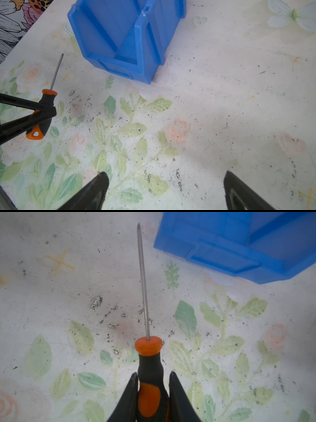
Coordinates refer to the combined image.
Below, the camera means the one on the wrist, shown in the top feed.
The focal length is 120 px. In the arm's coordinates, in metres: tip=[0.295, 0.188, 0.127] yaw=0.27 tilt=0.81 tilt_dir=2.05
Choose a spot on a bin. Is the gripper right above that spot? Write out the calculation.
Bin: at (127, 36)
Where the gripper would land: (179, 162)
Error right in the picture ≈ -0.123 m
Error up in the picture ≈ 0.289 m
Picture right, in the arm's axes = (cos(yaw), sin(yaw)) = (cos(0.27), sin(0.27)) = (0.964, 0.267)
Picture up, in the arm's axes = (-sin(yaw), cos(yaw)) = (-0.267, 0.964)
Move = error right · picture right + error up · picture up = -0.123 · (0.964, 0.267) + 0.289 · (-0.267, 0.964) = (-0.196, 0.246) m
New position = tip + move = (0.295, 0.188) + (-0.196, 0.246) = (0.099, 0.434) m
Length of the move = √((-0.196)² + 0.246²) = 0.315 m
Lined up (within 0.02 m)? 0.315 ≥ 0.02, so no
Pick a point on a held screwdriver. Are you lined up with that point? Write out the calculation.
Held screwdriver: at (46, 101)
Where the gripper would land: (179, 162)
Error right in the picture ≈ -0.217 m
Error up in the picture ≈ 0.095 m
Picture right, in the arm's axes = (cos(yaw), sin(yaw)) = (cos(0.27), sin(0.27)) = (0.964, 0.267)
Picture up, in the arm's axes = (-sin(yaw), cos(yaw)) = (-0.267, 0.964)
Move = error right · picture right + error up · picture up = -0.217 · (0.964, 0.267) + 0.095 · (-0.267, 0.964) = (-0.235, 0.034) m
New position = tip + move = (0.295, 0.188) + (-0.235, 0.034) = (0.060, 0.222) m
Length of the move = √((-0.235)² + 0.034²) = 0.237 m
Lined up (within 0.02 m)? 0.237 ≥ 0.02, so no
